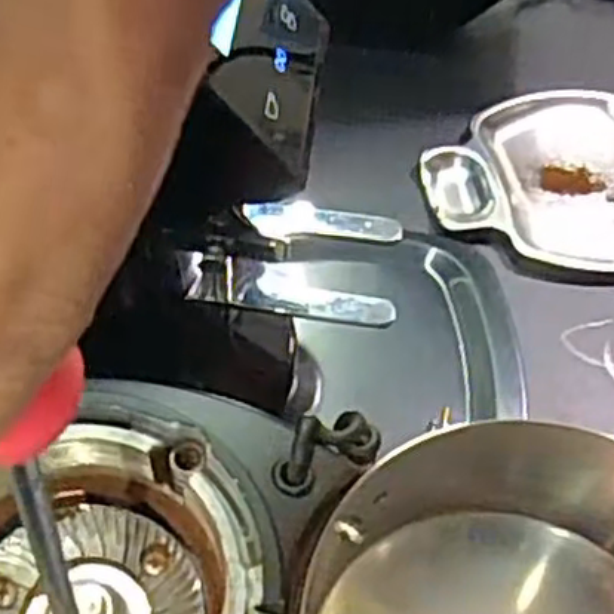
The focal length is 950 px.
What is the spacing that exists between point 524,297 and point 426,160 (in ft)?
0.399

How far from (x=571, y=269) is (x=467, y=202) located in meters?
0.081

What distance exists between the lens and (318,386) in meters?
0.600

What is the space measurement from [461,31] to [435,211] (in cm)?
18.7

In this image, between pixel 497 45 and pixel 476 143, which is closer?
pixel 476 143

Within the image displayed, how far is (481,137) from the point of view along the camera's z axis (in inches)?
27.42

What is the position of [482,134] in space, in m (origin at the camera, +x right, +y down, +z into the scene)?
(0.125, -0.124, 0.697)

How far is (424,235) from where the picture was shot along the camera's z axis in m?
0.644

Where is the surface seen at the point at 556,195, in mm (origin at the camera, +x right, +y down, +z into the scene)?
(172, -78, 678)

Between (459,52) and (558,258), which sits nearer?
(558,258)

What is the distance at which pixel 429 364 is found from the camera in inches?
23.81

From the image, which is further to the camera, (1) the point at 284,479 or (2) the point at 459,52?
(2) the point at 459,52

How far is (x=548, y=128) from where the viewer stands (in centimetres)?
70.4

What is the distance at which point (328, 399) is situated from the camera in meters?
0.597

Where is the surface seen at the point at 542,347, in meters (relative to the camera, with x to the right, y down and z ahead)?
(0.146, 0.025, 0.614)

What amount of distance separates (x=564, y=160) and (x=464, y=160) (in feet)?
0.237

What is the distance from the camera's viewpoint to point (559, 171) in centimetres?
68.7

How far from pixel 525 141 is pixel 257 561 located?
0.523 m

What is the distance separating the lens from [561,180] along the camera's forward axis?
26.95 inches

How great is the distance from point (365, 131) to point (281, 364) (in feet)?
0.679

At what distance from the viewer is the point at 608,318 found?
0.625 m

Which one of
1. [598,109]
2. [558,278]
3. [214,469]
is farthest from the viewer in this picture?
[598,109]

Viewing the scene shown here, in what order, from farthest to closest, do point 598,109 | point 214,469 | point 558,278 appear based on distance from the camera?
point 598,109
point 558,278
point 214,469
